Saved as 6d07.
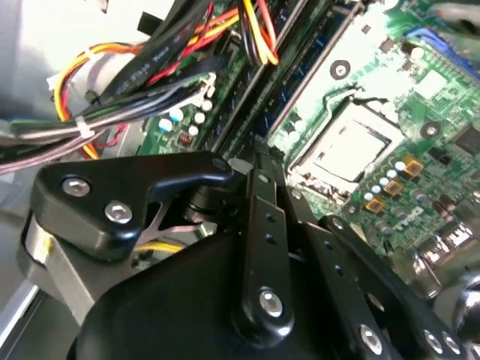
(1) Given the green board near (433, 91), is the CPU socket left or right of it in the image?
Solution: left
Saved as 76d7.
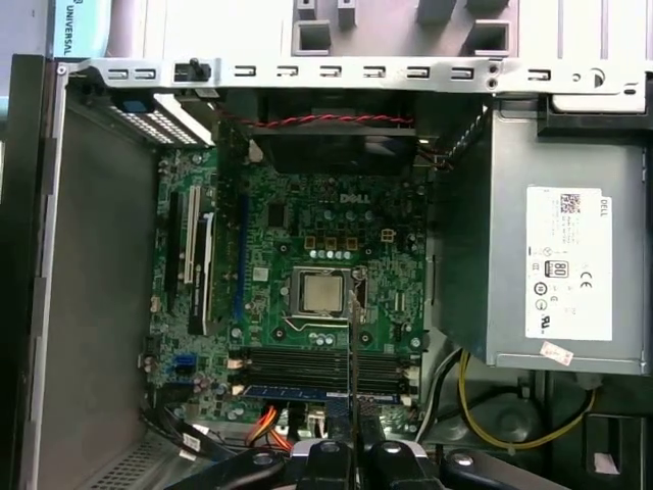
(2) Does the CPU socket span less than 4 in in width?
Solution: Yes
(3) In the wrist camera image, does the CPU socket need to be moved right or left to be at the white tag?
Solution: right
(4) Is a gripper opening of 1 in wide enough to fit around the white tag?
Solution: No
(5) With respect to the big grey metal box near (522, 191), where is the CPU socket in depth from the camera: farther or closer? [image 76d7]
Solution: farther
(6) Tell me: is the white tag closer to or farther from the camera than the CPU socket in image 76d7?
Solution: closer
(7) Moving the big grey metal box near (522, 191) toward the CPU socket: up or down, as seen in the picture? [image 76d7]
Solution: down
